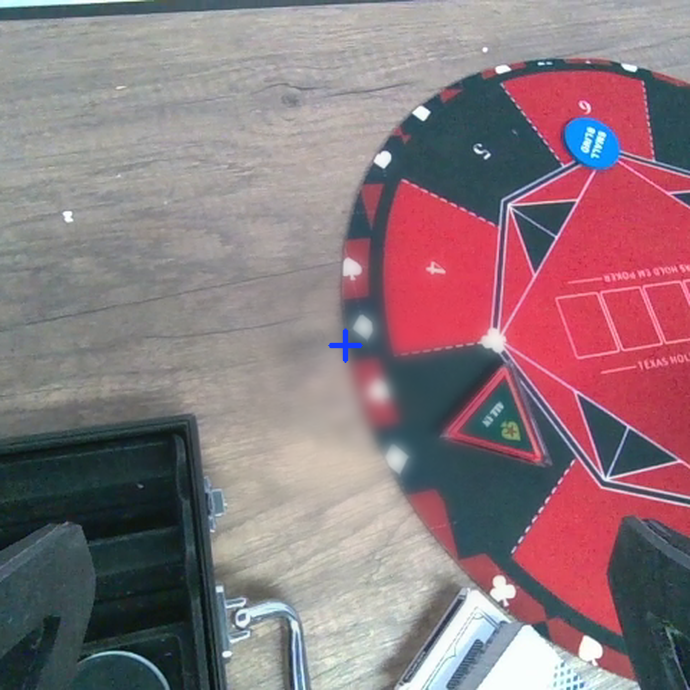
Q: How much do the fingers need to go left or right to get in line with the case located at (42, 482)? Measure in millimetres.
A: Close to 154 millimetres to the left.
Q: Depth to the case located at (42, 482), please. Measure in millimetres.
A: Around 281 millimetres.
